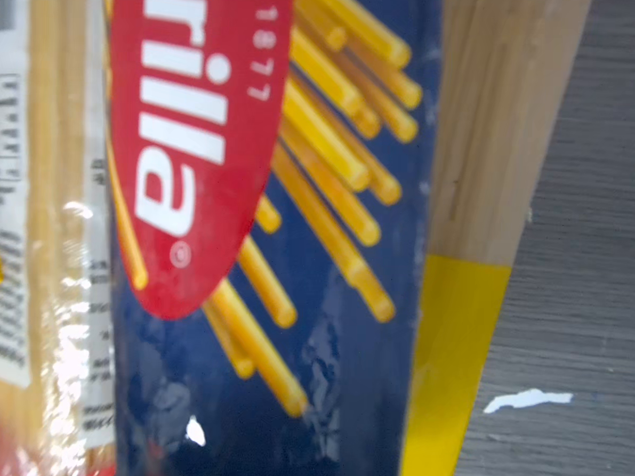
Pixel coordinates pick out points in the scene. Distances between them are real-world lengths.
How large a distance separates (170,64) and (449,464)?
150 millimetres

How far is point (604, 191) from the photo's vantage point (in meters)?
0.162

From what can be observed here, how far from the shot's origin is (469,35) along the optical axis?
0.118 meters

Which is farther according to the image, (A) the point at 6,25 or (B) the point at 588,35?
(B) the point at 588,35

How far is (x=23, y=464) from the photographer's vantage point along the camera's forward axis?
100 millimetres

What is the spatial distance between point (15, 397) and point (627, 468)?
24.1cm

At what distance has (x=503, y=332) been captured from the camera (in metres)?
0.165

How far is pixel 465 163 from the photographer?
122mm

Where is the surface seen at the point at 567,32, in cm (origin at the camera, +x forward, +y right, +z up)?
(12.4, 6.9, 5.6)

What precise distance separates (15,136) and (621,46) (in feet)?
0.673

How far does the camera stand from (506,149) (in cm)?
12.5

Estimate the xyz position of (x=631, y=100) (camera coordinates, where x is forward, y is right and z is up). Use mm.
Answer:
(158, 107, 46)

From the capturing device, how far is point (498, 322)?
0.538 ft

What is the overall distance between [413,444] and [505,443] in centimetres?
6.2

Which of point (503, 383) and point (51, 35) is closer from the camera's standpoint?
point (51, 35)

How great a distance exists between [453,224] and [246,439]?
9.5 centimetres

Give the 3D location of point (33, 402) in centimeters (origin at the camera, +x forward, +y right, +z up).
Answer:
(9.8, -9.1, -5.0)

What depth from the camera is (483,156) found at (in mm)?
123

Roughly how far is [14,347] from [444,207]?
0.143 metres

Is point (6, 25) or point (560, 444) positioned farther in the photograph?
point (560, 444)

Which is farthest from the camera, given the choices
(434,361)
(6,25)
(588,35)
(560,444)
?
(560,444)

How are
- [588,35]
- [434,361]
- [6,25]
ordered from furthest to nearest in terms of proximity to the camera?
1. [588,35]
2. [434,361]
3. [6,25]

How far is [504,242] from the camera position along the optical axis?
0.130 m
